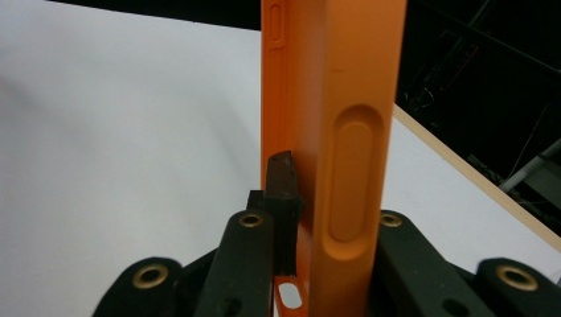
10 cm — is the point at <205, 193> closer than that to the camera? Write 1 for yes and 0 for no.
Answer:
0
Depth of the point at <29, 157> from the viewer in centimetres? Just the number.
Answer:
21.2
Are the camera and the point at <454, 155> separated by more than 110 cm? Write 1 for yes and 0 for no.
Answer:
0
